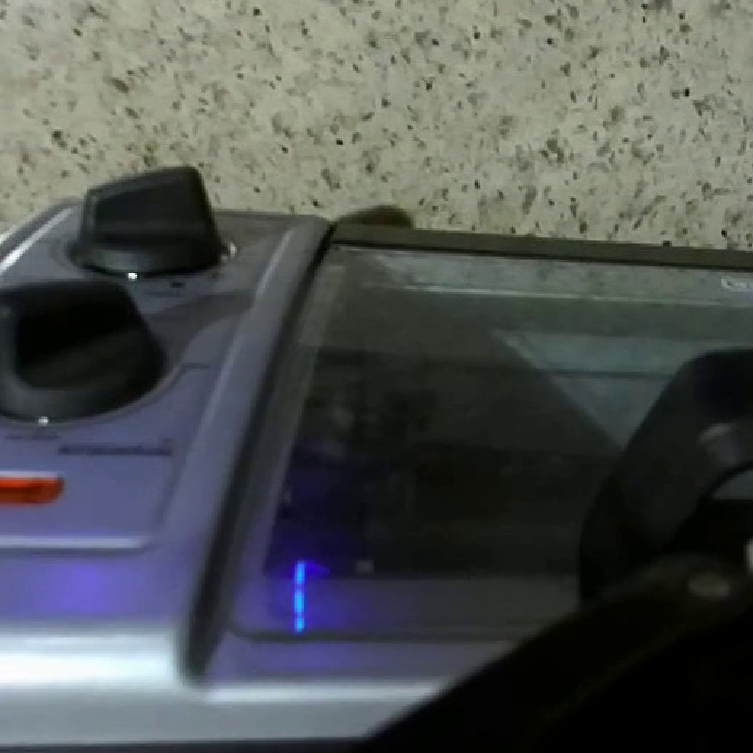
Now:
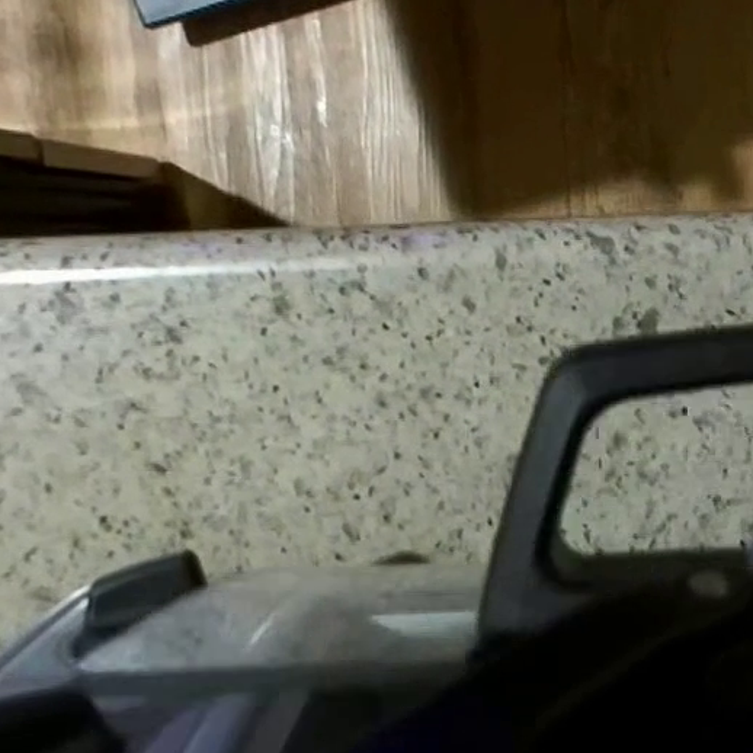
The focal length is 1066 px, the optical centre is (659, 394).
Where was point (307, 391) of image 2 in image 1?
[291, 20]
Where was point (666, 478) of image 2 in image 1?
[659, 160]
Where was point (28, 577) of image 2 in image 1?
out of view
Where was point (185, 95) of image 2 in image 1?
out of view
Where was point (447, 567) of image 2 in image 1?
[434, 230]
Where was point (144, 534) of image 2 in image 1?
[103, 156]
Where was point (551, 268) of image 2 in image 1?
out of view
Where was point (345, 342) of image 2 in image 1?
out of view
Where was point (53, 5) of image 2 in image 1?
out of view
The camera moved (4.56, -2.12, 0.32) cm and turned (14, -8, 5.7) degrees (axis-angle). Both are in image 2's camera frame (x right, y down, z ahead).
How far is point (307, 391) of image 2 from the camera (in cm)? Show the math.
Same point in image 1: (291, 20)
Lens distortion: small
With the camera's turn undone = (291, 20) rotated by (-14, 8, -5.7) degrees = (445, 330)
Parallax in x = 445 - 307 = 138 px
Pixels from centre = 445 - 659 = -214 px
Depth = (focal length × move right - pixels from centre × move ahead) / parallax = (1066 × 4.56 - (-214) × 0.32) / 138 = (4860.96 - (-68.48)) / 138 = 4929.44 / 138 = 35.7 cm
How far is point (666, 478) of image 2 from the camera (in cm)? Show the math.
Same point in image 1: (659, 160)
Lens distortion: small
With the camera's turn undone = (659, 160) rotated by (-14, 8, -5.7) degrees = (797, 417)
Parallax in x = 797 - 666 = 131 px
Pixels from centre = 797 - 659 = 138 px
Depth = (focal length × move right - pixels from centre × move ahead) / parallax = (1066 × 4.56 - 138 × 0.32) / 131 = (4860.96 - 44.16) / 131 = 4816.8 / 131 = 36.8 cm
